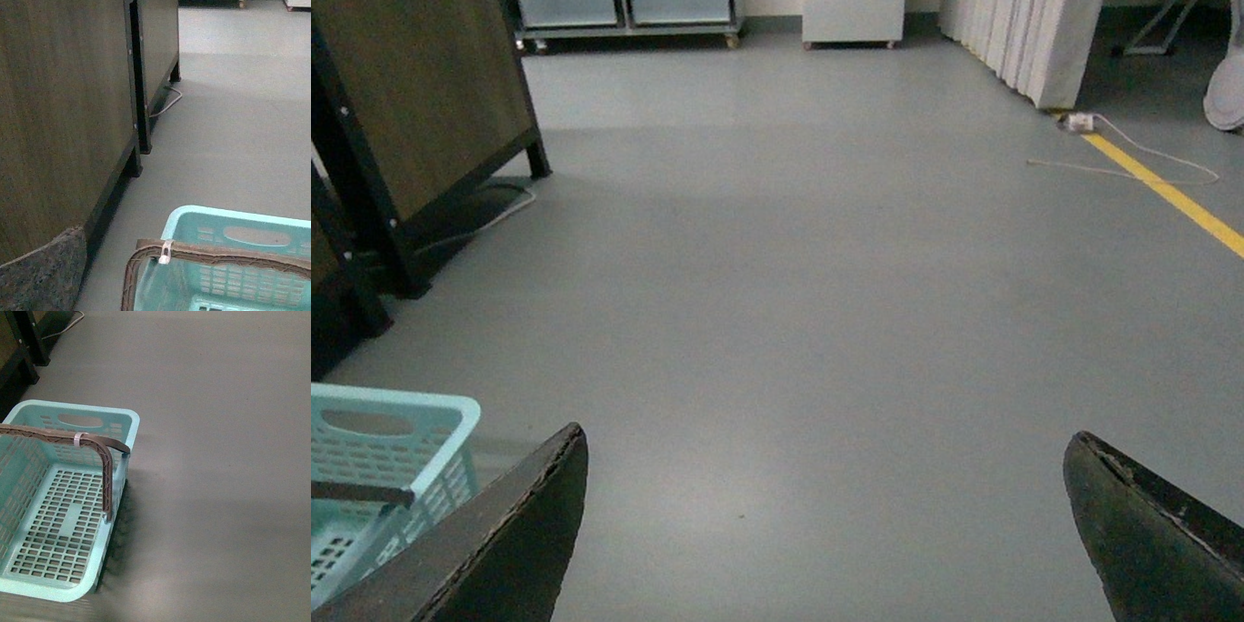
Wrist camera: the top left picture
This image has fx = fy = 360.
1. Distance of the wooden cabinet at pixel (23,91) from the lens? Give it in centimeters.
Around 47.4 centimeters.
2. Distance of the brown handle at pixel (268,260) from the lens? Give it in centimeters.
Around 35.5 centimeters.
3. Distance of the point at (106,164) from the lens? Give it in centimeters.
Around 78.3 centimeters.
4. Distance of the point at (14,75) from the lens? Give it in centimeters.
Around 45.6 centimeters.
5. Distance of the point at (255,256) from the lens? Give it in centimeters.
Around 35.7 centimeters.
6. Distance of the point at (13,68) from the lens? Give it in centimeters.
Around 45.1 centimeters.
